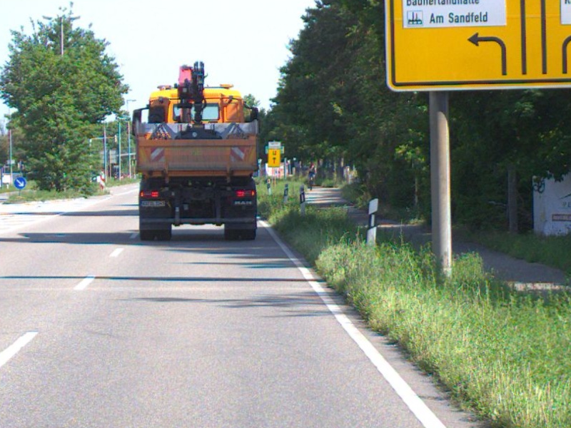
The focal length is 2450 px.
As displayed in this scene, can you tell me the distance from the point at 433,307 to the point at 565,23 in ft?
34.4

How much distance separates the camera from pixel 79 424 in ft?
47.0

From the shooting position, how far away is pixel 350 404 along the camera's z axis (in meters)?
15.5

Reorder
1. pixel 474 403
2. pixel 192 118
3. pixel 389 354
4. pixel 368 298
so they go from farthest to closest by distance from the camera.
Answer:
1. pixel 192 118
2. pixel 368 298
3. pixel 389 354
4. pixel 474 403

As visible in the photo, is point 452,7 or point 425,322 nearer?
point 425,322

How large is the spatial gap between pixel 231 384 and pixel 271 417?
228 centimetres

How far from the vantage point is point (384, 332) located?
22.3 metres

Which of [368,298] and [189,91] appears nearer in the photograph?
[368,298]

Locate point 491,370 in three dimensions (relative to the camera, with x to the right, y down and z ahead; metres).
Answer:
(1.31, 0.99, 15.57)

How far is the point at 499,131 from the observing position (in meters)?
50.6

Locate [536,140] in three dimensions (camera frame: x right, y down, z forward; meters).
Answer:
(5.19, -1.51, 50.72)

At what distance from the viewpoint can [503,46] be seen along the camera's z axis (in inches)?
1250

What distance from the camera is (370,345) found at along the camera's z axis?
20348mm

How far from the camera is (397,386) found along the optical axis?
55.4 ft

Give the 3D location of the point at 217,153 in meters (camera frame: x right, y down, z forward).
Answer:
(-1.38, -1.24, 49.71)

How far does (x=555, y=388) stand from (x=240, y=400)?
7.64ft

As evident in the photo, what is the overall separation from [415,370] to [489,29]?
46.4 feet

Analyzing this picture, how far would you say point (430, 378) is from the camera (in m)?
17.3

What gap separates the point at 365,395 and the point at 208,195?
114 feet

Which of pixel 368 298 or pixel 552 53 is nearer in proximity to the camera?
pixel 368 298

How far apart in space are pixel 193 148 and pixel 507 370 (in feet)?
113

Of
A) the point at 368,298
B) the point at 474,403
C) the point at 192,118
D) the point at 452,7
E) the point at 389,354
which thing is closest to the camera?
the point at 474,403

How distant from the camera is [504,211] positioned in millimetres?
51282
